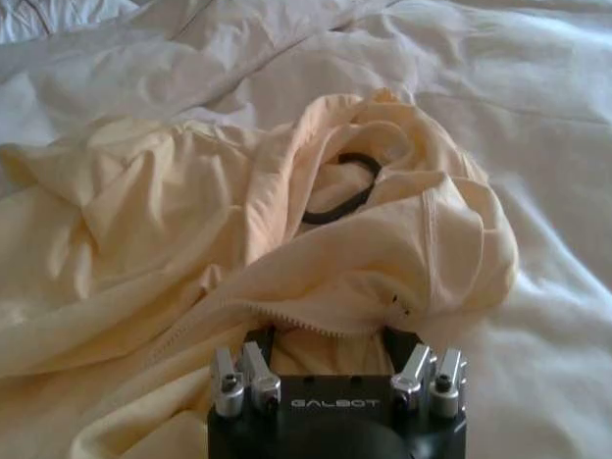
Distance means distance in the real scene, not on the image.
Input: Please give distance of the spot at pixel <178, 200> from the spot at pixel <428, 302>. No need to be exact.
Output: Somewhere around 24 centimeters.
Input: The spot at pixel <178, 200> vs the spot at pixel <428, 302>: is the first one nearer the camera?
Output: Nope.
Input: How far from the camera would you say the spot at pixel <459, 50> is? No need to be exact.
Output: 52 centimeters from the camera.
